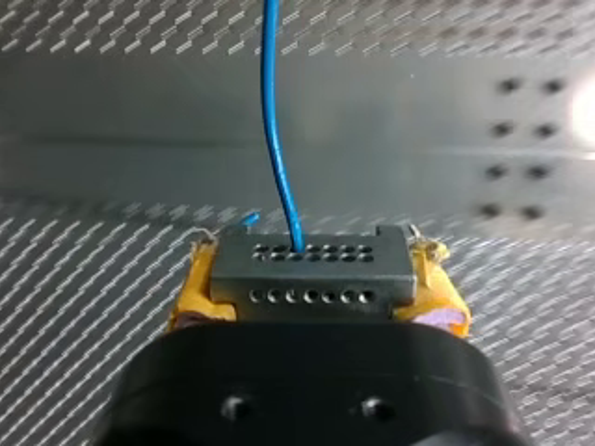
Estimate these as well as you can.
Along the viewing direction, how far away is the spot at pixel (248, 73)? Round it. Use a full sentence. The spot at pixel (248, 73) is at a depth of 45 centimetres.
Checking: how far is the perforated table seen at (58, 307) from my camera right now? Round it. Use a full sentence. The estimated depth of the perforated table seen at (58, 307) from the camera is 53 centimetres.
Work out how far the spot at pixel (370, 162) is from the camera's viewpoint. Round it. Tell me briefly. The spot at pixel (370, 162) sits 45 centimetres from the camera.
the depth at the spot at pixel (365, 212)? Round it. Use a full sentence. From the lens, the spot at pixel (365, 212) is about 46 centimetres away.
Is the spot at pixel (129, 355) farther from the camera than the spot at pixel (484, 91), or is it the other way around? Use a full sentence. Of the spot at pixel (129, 355) and the spot at pixel (484, 91), the more distant from the viewpoint is the spot at pixel (129, 355).
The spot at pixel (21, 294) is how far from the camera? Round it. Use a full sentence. The distance from the camera to the spot at pixel (21, 294) is 53 centimetres.
